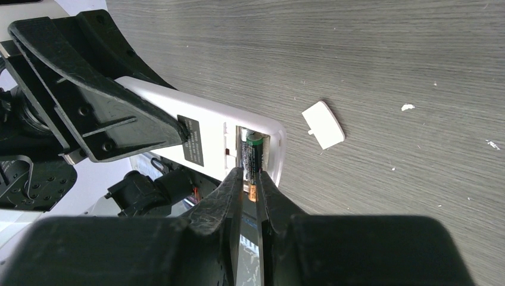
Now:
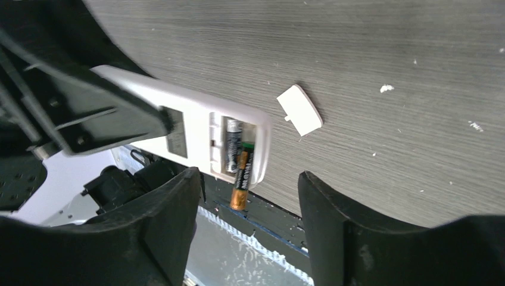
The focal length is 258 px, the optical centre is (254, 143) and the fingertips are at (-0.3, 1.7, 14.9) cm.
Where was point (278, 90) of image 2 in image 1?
[303, 105]
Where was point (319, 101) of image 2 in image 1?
[342, 117]
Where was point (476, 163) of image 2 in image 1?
[493, 180]
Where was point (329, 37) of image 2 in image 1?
[355, 59]
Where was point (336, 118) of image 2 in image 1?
[358, 134]
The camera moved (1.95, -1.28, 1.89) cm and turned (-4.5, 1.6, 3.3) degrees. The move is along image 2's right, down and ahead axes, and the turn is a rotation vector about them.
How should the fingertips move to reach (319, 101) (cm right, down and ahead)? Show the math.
Match in image 1: (342, 117)
Lens distortion: small
Corrected for the turn = (342, 117) rotated by (4.5, -1.6, -3.3) degrees = (333, 92)
Parallax in x = 333 - 319 = 14 px
Pixels from centre = 333 - 254 = 79 px
Depth = (focal length * move right - pixels from centre * move ahead) / parallax = (258 * 1.95 - 79 * 1.89) / 14 = (503.1 - 149.31) / 14 = 353.79 / 14 = 25.3 cm
Right of the camera = (x - centre x) * depth / focal length = (319 - 254) * 25.3 / 258 = 6.4 cm
Down from the camera = (y - centre y) * depth / focal length = (101 - 143) * 25.3 / 258 = -4.1 cm
Offset = (right, down, depth) - fingertips = (6.4, -4.1, 25.3) - (-0.3, 1.7, 14.9) = (6.7, -5.8, 10.4) cm
Would closing now pinch that exact spot? no
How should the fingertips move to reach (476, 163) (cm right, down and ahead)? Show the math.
Match in image 1: (493, 180)
Lens distortion: small
Corrected for the turn = (493, 180) rotated by (4.5, -1.6, -3.3) degrees = (480, 146)
Parallax in y = 146 - 163 = -17 px
Pixels from centre = 146 - 143 = 3 px
Depth = (focal length * move down - pixels from centre * move ahead) / parallax = (258 * (-1.28) - 3 * 1.89) / (-17) = (-330.24 - 5.67) / (-17) = -335.91 / (-17) = 19.8 cm
Right of the camera: about 17.3 cm
Down from the camera: about 1.5 cm
Offset = (right, down, depth) - fingertips = (17.3, 1.5, 19.8) - (-0.3, 1.7, 14.9) = (17.6, -0.2, 4.9) cm
Would closing now pinch that exact spot? no
